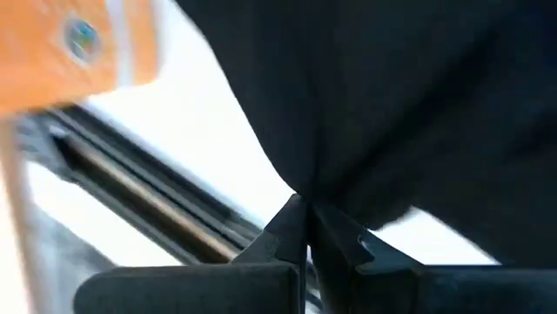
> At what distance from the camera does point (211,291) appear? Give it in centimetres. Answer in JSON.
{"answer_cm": 3.6}
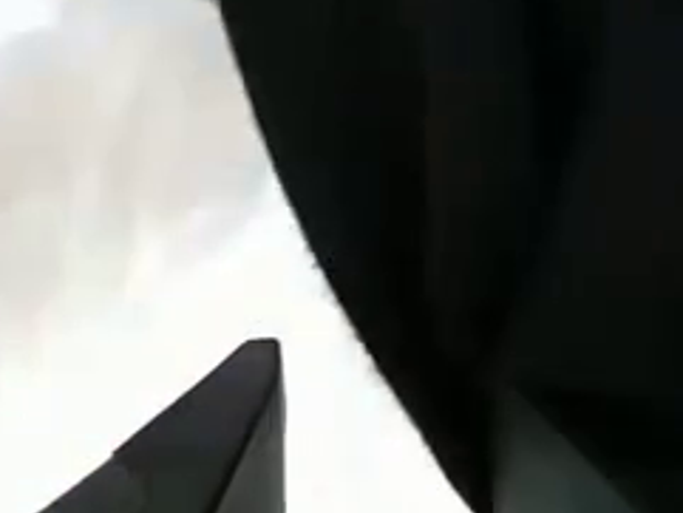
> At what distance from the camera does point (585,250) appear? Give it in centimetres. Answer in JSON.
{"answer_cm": 9.3}
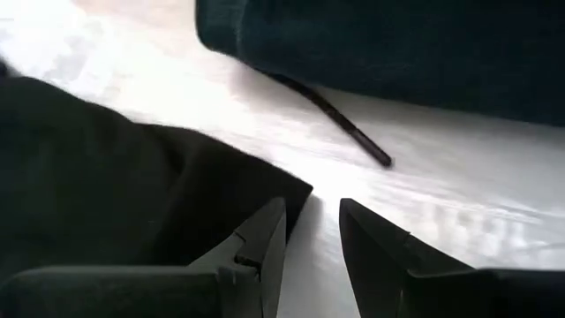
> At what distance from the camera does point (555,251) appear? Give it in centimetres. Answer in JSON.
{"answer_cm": 10.5}
